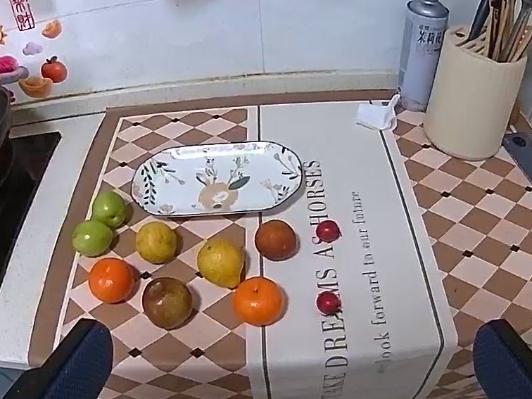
**How far away from the viewer does the spray can sit?**
69.2 centimetres

**Estimate the camera's range to the utensil holder.**
63.8 centimetres

**longest dimension the oval patterned plate**
27.8 centimetres

**Depth estimate for the oval patterned plate, please.**
70.5 centimetres

